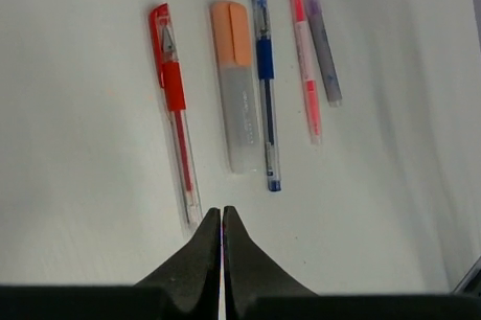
Report the depth value at the orange cap. Measure in m.

About 0.273 m.

Measure how far the blue pen at <262, 26> and the orange cap at <230, 26> are from each other. Measure in m.

About 0.043 m.

Can I get the width of the orange cap, in m?

About 0.024 m.

The orange cap — real length, in m?

About 0.042 m.

